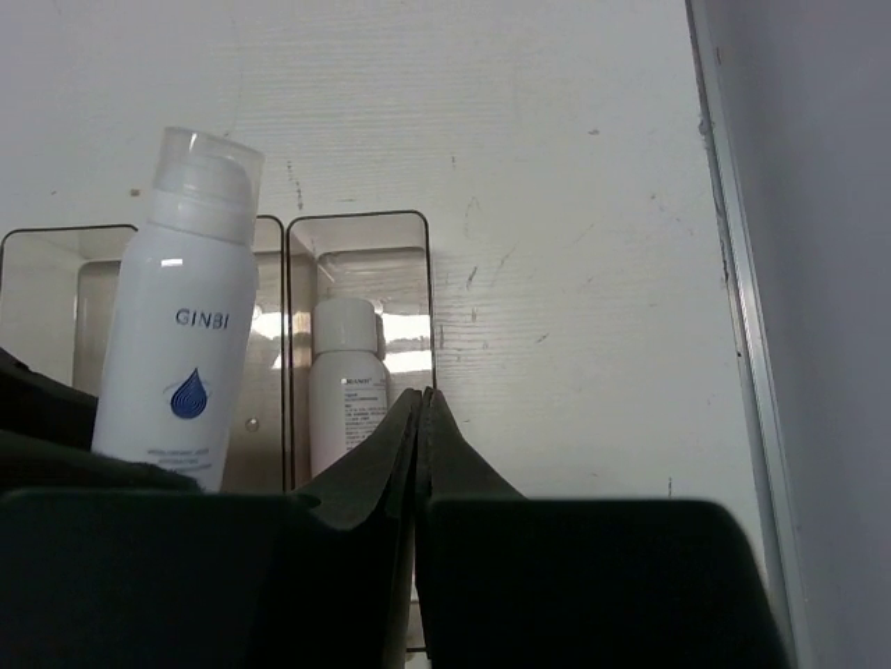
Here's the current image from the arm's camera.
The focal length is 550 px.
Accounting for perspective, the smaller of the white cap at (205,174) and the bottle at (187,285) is the white cap.
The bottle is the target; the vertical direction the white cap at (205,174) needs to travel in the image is down.
